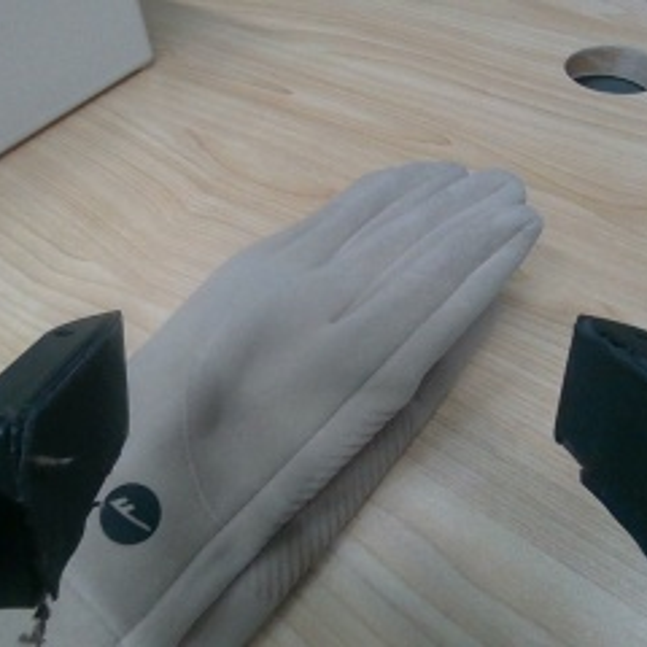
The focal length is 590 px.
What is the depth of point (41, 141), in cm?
32.1
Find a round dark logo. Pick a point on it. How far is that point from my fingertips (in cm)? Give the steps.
Where the fingertips would meet: at (331, 357), depth ≈ 11.2 cm
Round dark logo: at (128, 510), depth ≈ 14.7 cm
Ahead = object depth - fingertip depth = 14.7 - 11.2 = 3.5 cm
Right of the fingertips ≈ -4.8 cm
Down from the fingertips ≈ 4.1 cm
Distance = sqrt(ahead^2 + right^2 + down^2) = sqrt(3.5^2 + (-4.8)^2 + 4.1^2) = 7.2 cm
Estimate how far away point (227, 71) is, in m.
0.350
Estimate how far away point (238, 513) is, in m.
0.154
